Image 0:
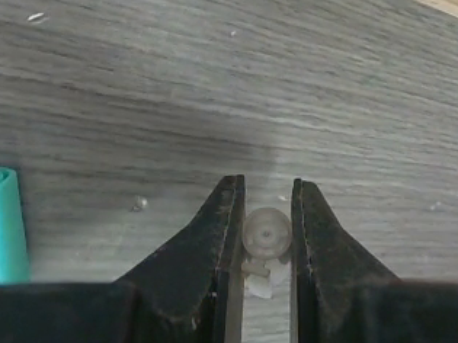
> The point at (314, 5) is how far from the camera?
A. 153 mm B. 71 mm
A. 153 mm
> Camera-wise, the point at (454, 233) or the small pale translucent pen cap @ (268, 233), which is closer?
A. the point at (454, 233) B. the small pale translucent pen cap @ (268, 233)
B. the small pale translucent pen cap @ (268, 233)
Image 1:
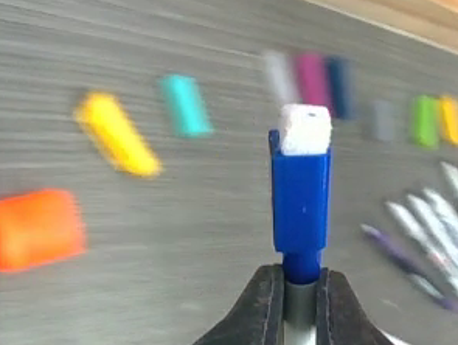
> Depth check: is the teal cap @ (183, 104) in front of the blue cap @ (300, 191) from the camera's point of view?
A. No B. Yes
A. No
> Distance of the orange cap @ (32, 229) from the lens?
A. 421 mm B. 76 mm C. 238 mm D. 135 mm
C. 238 mm
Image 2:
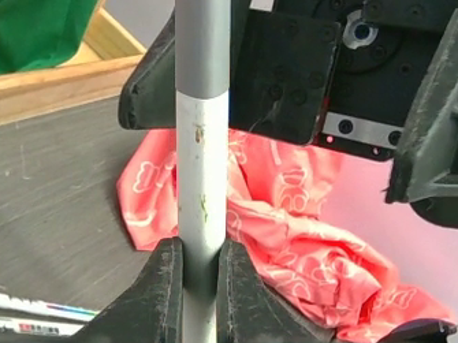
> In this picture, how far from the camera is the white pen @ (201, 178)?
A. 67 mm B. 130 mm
B. 130 mm
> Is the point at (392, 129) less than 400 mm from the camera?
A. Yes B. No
A. Yes
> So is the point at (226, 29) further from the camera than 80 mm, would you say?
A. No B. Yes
B. Yes
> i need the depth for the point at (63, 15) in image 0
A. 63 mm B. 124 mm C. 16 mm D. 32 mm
B. 124 mm
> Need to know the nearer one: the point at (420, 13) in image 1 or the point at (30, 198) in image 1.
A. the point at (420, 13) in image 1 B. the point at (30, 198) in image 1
B. the point at (30, 198) in image 1
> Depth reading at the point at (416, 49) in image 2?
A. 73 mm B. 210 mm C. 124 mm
B. 210 mm
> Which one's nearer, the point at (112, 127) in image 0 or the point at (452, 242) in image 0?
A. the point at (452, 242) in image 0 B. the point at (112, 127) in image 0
B. the point at (112, 127) in image 0
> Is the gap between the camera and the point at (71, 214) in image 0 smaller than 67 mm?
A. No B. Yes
A. No
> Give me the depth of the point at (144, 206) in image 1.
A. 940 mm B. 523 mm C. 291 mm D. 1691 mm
C. 291 mm
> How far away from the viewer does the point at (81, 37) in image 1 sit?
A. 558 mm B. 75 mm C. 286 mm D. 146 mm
C. 286 mm
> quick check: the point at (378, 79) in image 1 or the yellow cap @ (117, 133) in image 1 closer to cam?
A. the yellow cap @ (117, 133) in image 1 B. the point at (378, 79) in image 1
A. the yellow cap @ (117, 133) in image 1
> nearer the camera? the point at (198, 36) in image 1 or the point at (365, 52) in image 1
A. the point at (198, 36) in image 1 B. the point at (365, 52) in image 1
A. the point at (198, 36) in image 1
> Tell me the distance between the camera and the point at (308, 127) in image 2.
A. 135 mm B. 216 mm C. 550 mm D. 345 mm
B. 216 mm
